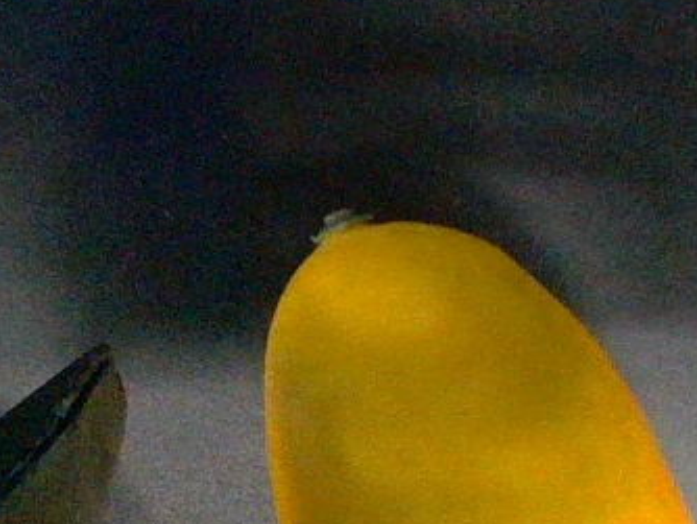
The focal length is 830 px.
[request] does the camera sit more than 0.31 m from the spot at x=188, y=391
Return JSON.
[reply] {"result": false}
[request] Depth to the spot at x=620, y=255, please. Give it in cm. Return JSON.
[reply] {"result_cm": 14.2}
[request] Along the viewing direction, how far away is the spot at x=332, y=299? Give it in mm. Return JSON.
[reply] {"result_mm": 108}
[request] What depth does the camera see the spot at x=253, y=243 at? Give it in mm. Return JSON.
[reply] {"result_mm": 145}
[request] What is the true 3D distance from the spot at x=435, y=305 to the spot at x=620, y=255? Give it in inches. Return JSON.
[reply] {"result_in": 2.1}
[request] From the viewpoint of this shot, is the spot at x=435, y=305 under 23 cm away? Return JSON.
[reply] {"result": true}
